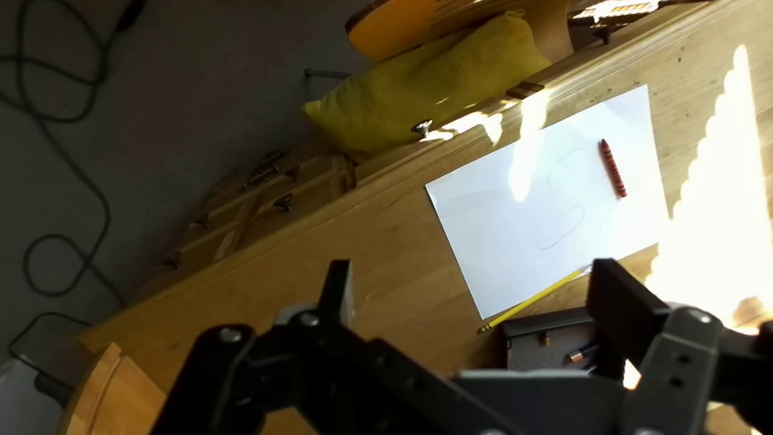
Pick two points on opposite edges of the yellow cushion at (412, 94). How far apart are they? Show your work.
Physical span ≈ 37.4 cm
Edge pixels: (329, 135), (531, 36)
Span in pixels = √((531 − 329)² + (135 − 36)²) = 225 px
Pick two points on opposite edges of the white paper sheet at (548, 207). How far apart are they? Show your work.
Physical span ≈ 28.0 cm
Edge pixels: (453, 250), (657, 160)
Span in pixels = √((657 − 453)² + (250 − 160)²) = 223 px
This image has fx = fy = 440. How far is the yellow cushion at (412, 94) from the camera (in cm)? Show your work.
Depth = focal length × physical span / span in pixels = 440 × 37.4 / 225 = 73.1 cm
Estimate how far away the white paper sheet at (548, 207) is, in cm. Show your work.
Depth = focal length × physical span / span in pixels = 440 × 28.0 / 223 = 55.2 cm
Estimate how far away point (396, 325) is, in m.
0.60
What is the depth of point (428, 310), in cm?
59.5
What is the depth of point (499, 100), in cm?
59.0
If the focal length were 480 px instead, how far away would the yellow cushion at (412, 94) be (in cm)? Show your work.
Depth = focal length × physical span / span in pixels = 480 × 37.4 / 225 = 79.8 cm
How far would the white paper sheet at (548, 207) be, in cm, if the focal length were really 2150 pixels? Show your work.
Depth = focal length × physical span / span in pixels = 2150 × 28.0 / 223 = 270.0 cm
